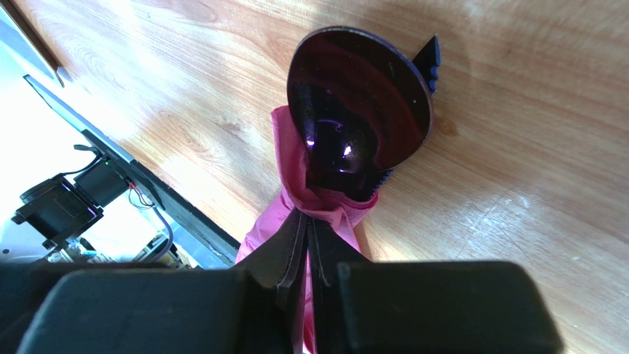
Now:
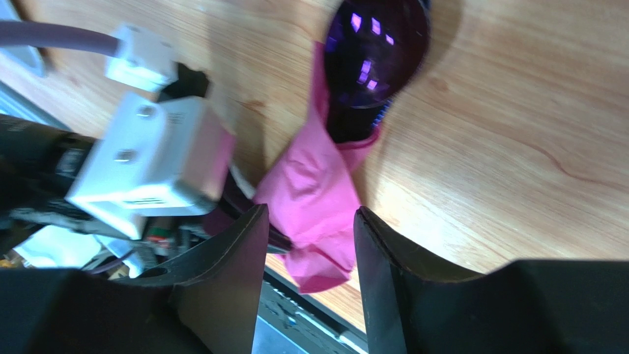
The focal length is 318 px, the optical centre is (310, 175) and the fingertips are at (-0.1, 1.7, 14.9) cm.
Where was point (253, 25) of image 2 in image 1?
[203, 38]
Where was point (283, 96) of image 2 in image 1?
[256, 121]
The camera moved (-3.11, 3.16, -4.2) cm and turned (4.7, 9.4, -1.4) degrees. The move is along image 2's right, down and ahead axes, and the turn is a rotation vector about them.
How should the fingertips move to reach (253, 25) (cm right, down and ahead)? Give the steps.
Same point in image 1: (203, 38)
Lens distortion: small
Without the rotation = (203, 38) rotated by (-4.7, -9.4, 1.4) degrees = (149, 56)
Disparity in x = 149 - 253 = -104 px
Pixels from centre = 149 - 310 = -161 px
Depth = (focal length * move right - pixels from centre * move ahead) / disparity = (318 * (-3.11) - (-161) * (-4.2)) / (-104) = (-988.98 - 676.2) / (-104) = -1665.18 / (-104) = 16.0 cm
Right of the camera = (x - centre x) * depth / focal length = (253 - 310) * 16.0 / 318 = -2.9 cm
Down from the camera = (y - centre y) * depth / focal length = (25 - 175) * 16.0 / 318 = -7.5 cm
Offset = (right, down, depth) - fingertips = (-2.9, -7.5, 16.0) - (-0.1, 1.7, 14.9) = (-2.8, -9.2, 1.1) cm
Between the fingers? no
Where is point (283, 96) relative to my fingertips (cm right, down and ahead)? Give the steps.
Same point in image 1: (256, 121)
Lens distortion: small
Without the rotation = (256, 121) rotated by (-4.7, -9.4, 1.4) degrees = (202, 144)
Disparity in x = 202 - 283 = -81 px
Pixels from centre = 202 - 310 = -108 px
Depth = (focal length * move right - pixels from centre * move ahead) / disparity = (318 * (-3.11) - (-108) * (-4.2)) / (-81) = (-988.98 - 453.6) / (-81) = -1442.58 / (-81) = 17.8 cm
Right of the camera = (x - centre x) * depth / focal length = (283 - 310) * 17.8 / 318 = -1.5 cm
Down from the camera = (y - centre y) * depth / focal length = (96 - 175) * 17.8 / 318 = -4.4 cm
Offset = (right, down, depth) - fingertips = (-1.5, -4.4, 17.8) - (-0.1, 1.7, 14.9) = (-1.4, -6.1, 2.9) cm
Between the fingers? no
